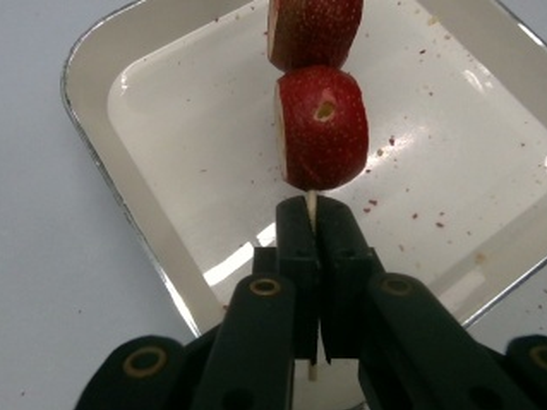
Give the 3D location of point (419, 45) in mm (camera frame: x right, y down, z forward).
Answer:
(59, -64, 150)

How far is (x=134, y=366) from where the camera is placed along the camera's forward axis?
0.055 meters

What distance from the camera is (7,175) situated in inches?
5.21

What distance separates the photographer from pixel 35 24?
154mm

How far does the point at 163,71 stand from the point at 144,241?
0.239 ft

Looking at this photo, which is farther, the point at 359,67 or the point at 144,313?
the point at 359,67

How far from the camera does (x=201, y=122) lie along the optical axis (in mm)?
137

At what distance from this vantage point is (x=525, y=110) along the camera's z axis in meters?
0.141

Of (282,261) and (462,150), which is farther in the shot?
(462,150)

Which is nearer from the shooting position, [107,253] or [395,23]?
[107,253]

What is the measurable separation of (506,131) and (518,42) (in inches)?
1.27

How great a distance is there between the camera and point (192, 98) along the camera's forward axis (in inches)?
5.52

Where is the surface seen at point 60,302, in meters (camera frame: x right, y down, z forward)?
(-0.069, 0.032, 0.119)

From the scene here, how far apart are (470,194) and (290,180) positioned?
0.245 ft

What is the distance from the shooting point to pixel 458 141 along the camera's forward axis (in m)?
0.136

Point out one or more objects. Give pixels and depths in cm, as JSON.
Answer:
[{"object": "white square tray", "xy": [165, 249], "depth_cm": 11.4}, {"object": "thin wooden skewer", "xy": [312, 205], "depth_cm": 9.6}]

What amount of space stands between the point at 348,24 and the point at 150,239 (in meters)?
0.078

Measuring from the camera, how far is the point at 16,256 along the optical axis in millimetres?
123
